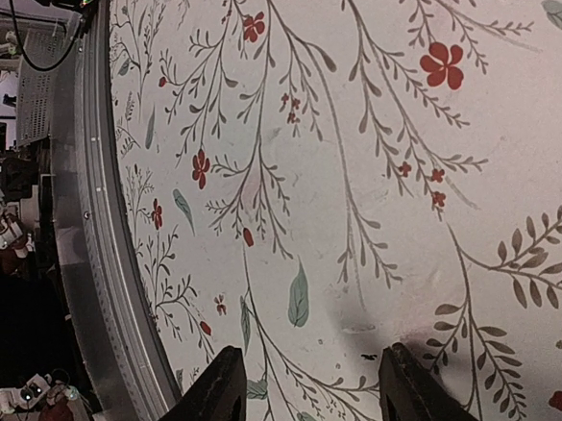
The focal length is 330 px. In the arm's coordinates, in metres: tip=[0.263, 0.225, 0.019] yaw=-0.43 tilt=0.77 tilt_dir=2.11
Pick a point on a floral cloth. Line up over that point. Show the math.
Floral cloth: pixel (317, 157)
Spot straight below the gripper: (343, 340)
Gap right in the picture ≈ -0.010 m
Gap up in the picture ≈ 0.065 m
Picture right, in the arm's axes = (cos(yaw), sin(yaw)) = (cos(-0.43), sin(-0.43)) = (0.909, -0.417)
Picture up, in the arm's axes = (-sin(yaw), cos(yaw)) = (0.417, 0.909)
Move = gap right × picture right + gap up × picture up = -0.010 × (0.909, -0.417) + 0.065 × (0.417, 0.909) = (0.018, 0.063) m
Target = tip + move = (0.263, 0.225) + (0.018, 0.063) = (0.281, 0.288) m
Distance to move = √(0.018² + 0.063²) = 0.066 m
Lined up before the move (within 0.02 m)? 0.066 ≥ 0.02, so no
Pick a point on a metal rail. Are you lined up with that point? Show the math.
Metal rail: pixel (96, 253)
Spot straight below the gripper: (343, 340)
Gap right in the picture ≈ -0.315 m
Gap up in the picture ≈ -0.014 m (measured parallel to the ground, though from here the point appears above the landing spot)
Picture right, in the arm's axes = (cos(yaw), sin(yaw)) = (cos(-0.43), sin(-0.43)) = (0.909, -0.417)
Picture up, in the arm's axes = (-sin(yaw), cos(yaw)) = (0.417, 0.909)
Move = gap right × picture right + gap up × picture up = -0.315 × (0.909, -0.417) + (-0.014) × (0.417, 0.909) = (-0.292, 0.119) m
Target = tip + move = (0.263, 0.225) + (-0.292, 0.119) = (-0.029, 0.344) m
Distance to move = √((-0.292)² + 0.119²) = 0.315 m
Lined up (within 0.02 m)? 0.315 ≥ 0.02, so no
